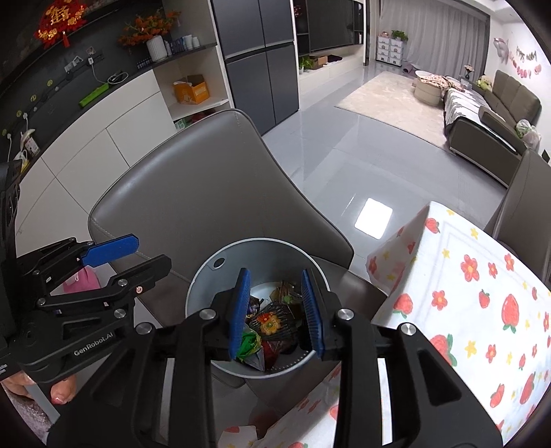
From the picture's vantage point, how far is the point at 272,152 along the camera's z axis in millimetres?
1682

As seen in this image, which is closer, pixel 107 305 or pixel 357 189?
pixel 107 305

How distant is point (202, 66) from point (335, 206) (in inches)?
53.75

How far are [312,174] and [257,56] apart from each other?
1.015 m

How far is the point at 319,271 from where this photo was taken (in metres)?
0.301

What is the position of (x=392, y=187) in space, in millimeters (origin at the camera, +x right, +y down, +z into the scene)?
(835, -244, 1335)

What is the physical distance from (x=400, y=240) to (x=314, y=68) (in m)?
2.824

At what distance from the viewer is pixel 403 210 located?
4.003 ft

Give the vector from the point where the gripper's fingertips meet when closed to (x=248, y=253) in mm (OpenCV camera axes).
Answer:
(-49, 21, 252)

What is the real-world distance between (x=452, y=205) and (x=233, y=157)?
1606 mm

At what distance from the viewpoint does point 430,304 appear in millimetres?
237

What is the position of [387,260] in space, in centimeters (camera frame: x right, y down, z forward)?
(30.1, 10.4, 50.7)

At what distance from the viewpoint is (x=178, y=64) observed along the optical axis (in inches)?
48.37

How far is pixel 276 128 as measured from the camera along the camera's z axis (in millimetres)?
1904

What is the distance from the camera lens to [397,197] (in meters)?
1.282

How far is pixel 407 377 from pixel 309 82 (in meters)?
2.908

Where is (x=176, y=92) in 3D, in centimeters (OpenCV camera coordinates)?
(-77.6, -102.1, 131.8)

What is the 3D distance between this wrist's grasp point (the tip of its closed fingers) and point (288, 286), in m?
0.401

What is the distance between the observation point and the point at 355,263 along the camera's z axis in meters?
1.080

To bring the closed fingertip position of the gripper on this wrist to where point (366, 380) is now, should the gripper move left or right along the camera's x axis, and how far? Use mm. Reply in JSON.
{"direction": "right", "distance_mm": 26}

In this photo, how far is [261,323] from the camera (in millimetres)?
437

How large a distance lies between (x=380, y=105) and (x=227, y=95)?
1871 mm

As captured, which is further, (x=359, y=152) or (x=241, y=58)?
(x=359, y=152)

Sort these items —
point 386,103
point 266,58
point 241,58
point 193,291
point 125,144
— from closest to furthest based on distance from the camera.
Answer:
point 193,291
point 125,144
point 241,58
point 266,58
point 386,103

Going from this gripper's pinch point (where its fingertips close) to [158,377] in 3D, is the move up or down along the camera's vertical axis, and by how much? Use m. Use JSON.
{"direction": "down", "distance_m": 0.021}

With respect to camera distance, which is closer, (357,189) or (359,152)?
(357,189)

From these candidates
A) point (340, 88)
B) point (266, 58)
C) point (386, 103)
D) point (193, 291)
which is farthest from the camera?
point (340, 88)
